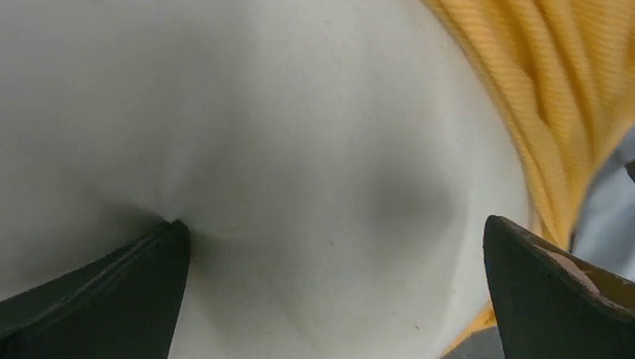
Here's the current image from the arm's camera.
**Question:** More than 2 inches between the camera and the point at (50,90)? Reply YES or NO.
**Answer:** YES

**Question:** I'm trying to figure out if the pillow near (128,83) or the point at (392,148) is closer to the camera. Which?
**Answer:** the pillow near (128,83)

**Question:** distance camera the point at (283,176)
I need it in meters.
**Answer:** roughly 0.150 meters

